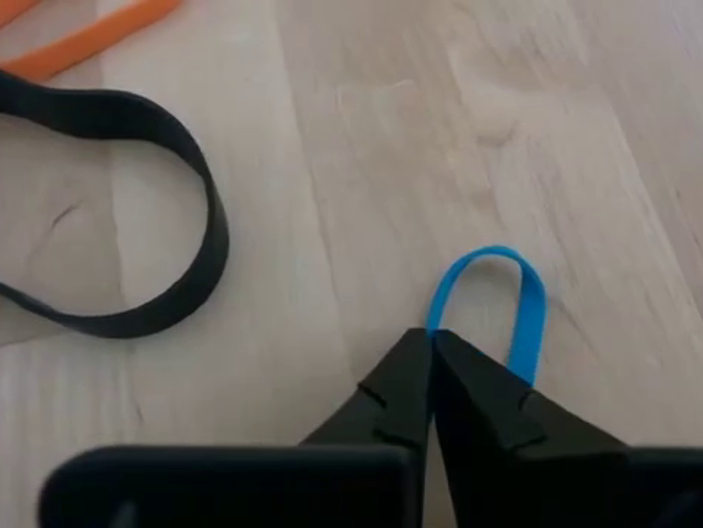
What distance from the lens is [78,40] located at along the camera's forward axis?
123mm

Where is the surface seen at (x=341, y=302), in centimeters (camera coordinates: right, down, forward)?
(-0.2, 0.9, 11.2)

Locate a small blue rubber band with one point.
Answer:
(495, 286)

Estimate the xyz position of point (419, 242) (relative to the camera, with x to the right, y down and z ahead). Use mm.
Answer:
(17, -5, 118)

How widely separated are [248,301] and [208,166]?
0.104 ft

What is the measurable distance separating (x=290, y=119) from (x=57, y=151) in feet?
0.18

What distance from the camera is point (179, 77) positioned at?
0.12 m

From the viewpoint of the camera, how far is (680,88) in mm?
140

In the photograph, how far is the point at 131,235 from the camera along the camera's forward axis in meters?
0.11

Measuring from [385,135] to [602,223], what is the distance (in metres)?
0.06

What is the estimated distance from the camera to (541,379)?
11.1 cm

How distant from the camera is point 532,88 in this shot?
13.4 centimetres

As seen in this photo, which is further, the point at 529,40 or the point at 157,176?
the point at 529,40

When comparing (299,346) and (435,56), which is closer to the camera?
(299,346)

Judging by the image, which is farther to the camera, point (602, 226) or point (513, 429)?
point (602, 226)

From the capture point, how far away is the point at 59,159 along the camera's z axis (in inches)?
4.53

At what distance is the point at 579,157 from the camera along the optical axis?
5.09 inches
